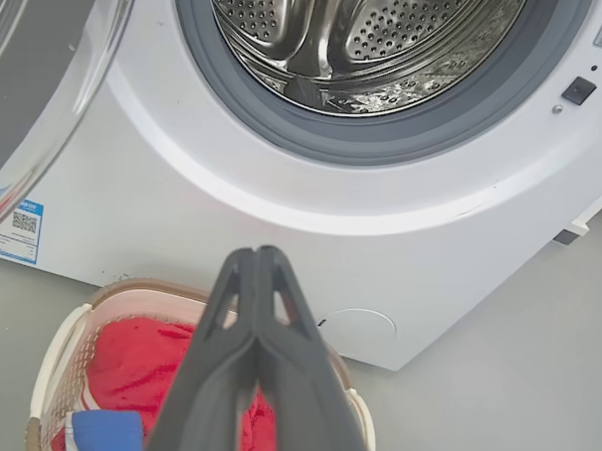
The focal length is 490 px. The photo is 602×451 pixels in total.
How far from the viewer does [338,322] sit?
2.128 feet

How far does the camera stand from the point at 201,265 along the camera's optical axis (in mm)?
574

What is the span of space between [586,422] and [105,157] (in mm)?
918

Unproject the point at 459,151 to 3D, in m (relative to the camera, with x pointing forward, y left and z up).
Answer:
(0.492, -0.156, 0.074)

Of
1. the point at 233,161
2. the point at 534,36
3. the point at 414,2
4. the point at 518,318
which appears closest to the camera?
the point at 534,36

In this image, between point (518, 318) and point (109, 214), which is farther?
point (518, 318)

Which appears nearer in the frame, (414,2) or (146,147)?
(146,147)

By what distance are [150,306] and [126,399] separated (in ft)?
0.32

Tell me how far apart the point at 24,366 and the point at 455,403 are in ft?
2.03

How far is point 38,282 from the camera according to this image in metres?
0.60

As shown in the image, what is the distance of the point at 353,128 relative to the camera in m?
0.50

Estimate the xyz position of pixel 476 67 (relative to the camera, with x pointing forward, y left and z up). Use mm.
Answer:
(466, -164, 150)

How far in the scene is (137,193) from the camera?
1.651ft

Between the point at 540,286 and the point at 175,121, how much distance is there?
983 millimetres

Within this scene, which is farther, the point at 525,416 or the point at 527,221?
the point at 525,416

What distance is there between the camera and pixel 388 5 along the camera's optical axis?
76.5 cm

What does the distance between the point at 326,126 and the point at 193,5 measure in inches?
6.69

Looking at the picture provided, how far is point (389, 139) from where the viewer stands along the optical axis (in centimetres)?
49.0

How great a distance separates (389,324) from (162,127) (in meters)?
0.38

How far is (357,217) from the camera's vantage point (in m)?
0.54

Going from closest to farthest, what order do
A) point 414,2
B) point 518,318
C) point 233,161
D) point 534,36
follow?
point 534,36 → point 233,161 → point 414,2 → point 518,318

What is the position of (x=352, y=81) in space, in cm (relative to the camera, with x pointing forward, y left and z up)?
(81.8, -8.4, 23.9)

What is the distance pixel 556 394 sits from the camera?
90.2 centimetres
